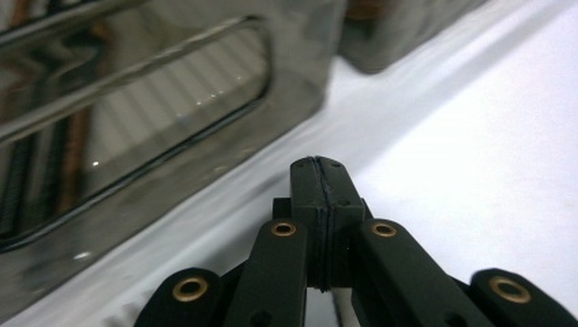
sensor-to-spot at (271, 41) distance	3 inches
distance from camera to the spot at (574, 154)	5 inches
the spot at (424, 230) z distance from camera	4 inches
